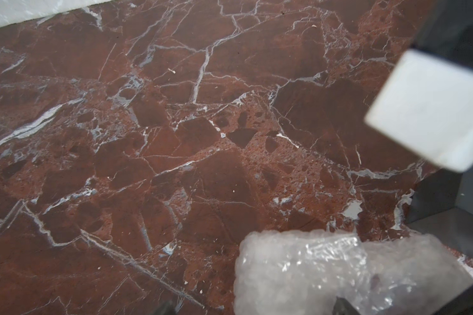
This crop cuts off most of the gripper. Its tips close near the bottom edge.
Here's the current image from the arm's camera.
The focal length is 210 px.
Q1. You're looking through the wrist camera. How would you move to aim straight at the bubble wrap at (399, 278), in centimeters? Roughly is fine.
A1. Correction is 7 centimeters to the right and 1 centimeter up.

